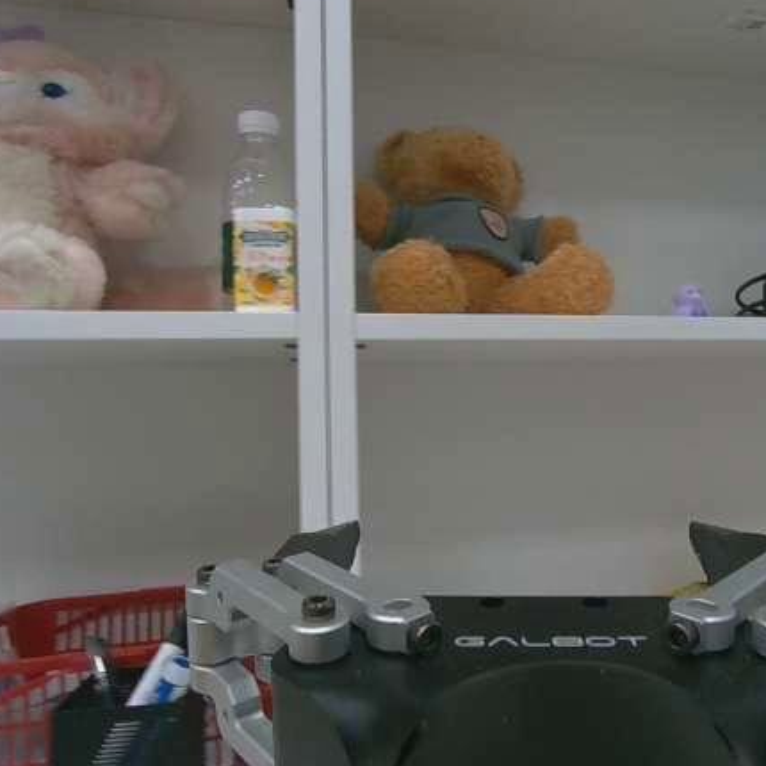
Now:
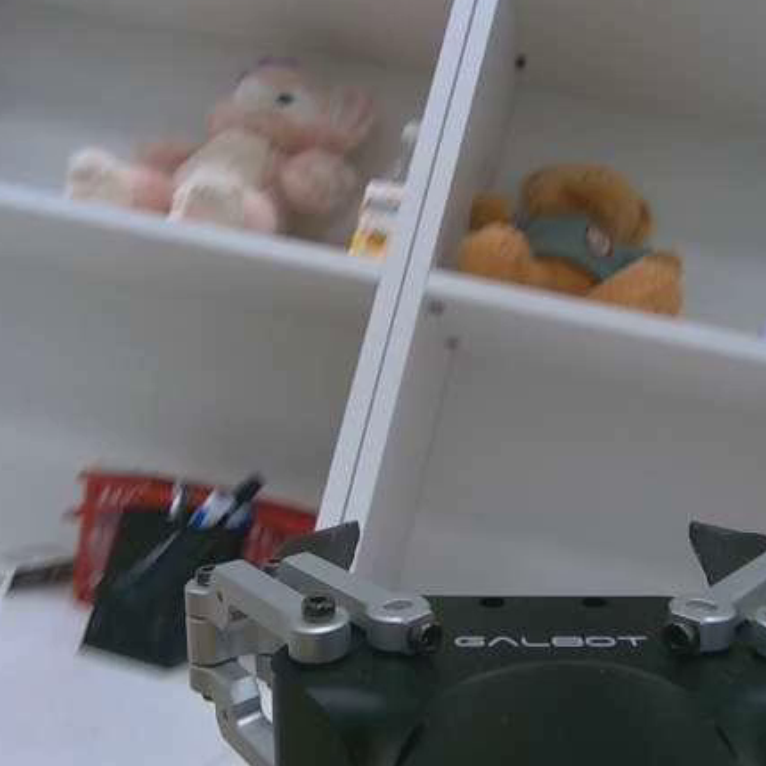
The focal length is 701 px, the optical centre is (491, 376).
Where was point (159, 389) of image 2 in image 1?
out of view
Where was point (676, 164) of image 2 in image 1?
[531, 111]
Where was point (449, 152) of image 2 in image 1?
[340, 161]
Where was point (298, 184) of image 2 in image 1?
[114, 211]
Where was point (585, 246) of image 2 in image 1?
[483, 232]
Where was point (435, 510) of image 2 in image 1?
[365, 541]
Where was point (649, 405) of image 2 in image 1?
[558, 375]
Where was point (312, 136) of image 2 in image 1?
[107, 138]
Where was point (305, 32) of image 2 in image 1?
out of view
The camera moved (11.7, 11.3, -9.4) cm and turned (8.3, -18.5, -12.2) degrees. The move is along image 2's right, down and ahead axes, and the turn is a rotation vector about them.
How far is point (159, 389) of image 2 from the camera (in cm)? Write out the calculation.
Match in image 1: out of view, so can't triangulate
Estimated depth ~ 81.8 cm
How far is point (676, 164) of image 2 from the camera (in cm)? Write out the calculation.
Match in image 1: (531, 111)
Lens distortion: small
Without the rotation = (531, 111) rotated by (-8.3, 18.5, 12.2) degrees = (811, 244)
Shift in x = 811 - 676 = 135 px
Pixels from centre = 811 - 491 = 320 px
Depth = (focal length * move right - pixels from centre * move ahead) / shift = (701 * 11.7 - 320 * (-9.4)) / 135 = (8201.7 - (-3008)) / 135 = 11209.7 / 135 = 83.0 cm
